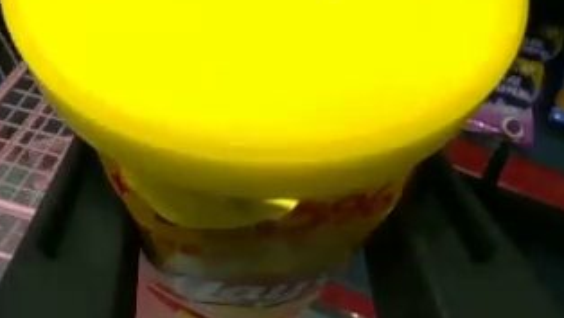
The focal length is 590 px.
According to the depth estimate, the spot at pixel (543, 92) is 81.8cm from the camera.
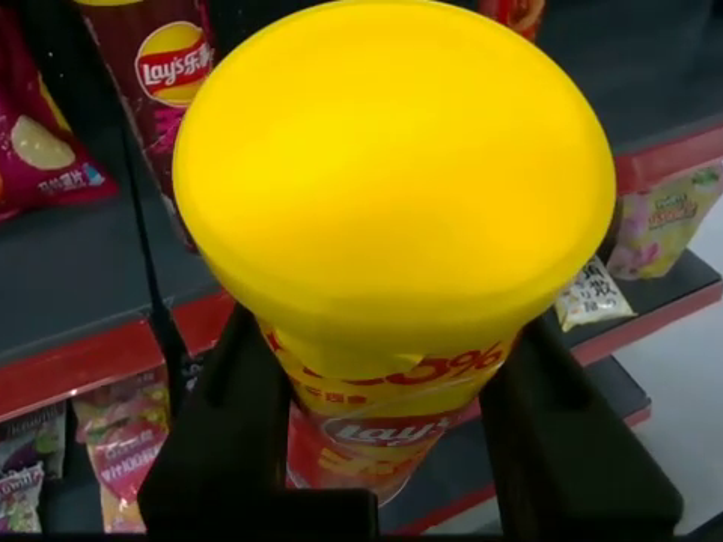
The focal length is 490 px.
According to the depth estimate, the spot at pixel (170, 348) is 37.0cm from the camera.
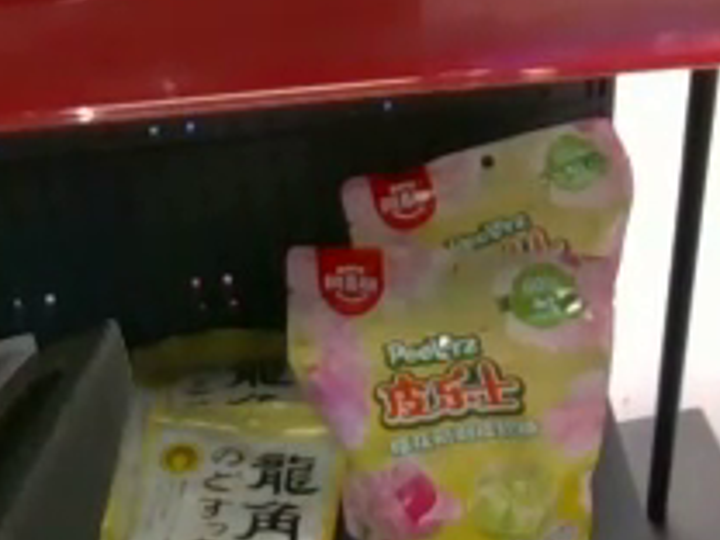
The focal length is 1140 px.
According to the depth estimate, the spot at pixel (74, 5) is 34.1cm from the camera.
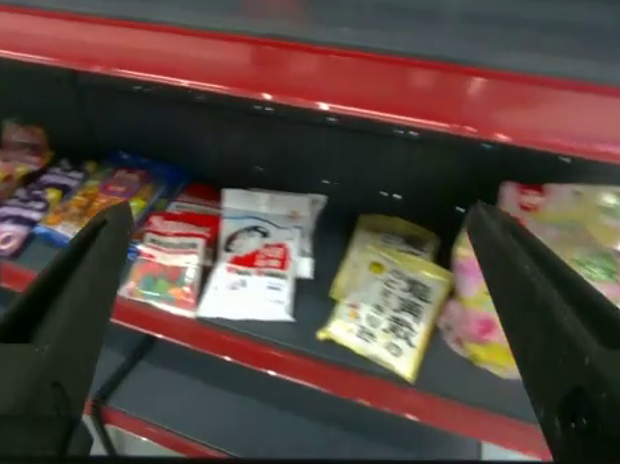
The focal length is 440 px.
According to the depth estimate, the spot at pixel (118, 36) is 31.3cm from the camera.
